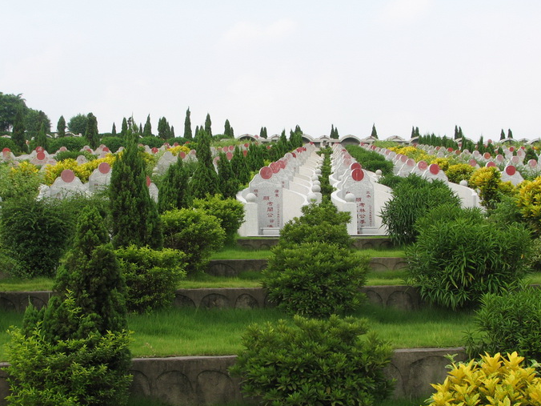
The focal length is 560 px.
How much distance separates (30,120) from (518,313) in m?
73.2

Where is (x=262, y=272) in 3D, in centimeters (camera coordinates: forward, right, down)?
(718, -11, 89)

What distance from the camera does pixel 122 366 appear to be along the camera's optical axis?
14.8 ft

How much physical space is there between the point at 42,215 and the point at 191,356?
375cm

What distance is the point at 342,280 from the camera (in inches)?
263

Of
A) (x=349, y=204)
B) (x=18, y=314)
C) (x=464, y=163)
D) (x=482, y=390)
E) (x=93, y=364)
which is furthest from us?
(x=464, y=163)

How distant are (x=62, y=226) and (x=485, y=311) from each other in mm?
5568

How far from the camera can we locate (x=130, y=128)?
7.45 m

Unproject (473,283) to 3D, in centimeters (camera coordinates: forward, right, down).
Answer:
(695, 248, 99)

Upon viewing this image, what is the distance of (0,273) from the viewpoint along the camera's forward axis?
7.72 metres

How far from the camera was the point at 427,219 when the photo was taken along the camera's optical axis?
836 centimetres

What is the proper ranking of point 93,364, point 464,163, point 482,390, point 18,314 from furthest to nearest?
point 464,163 → point 18,314 → point 93,364 → point 482,390

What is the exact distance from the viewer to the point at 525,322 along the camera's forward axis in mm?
4971

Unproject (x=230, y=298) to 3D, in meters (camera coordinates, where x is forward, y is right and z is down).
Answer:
(6.92, -0.49, 1.17)

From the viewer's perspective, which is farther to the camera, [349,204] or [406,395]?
[349,204]

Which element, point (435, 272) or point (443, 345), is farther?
point (435, 272)

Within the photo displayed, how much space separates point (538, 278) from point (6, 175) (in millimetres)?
9795

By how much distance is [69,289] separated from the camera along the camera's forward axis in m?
4.48

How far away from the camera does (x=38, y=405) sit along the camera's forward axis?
4282 mm

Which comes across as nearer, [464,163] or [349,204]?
[349,204]

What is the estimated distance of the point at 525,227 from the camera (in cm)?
860

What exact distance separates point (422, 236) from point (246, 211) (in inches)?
180

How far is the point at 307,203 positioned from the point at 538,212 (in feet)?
19.9
